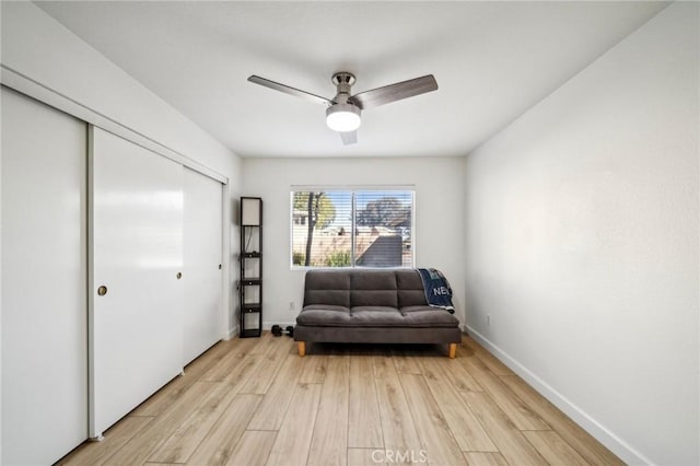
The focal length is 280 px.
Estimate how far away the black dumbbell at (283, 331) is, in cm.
382.2
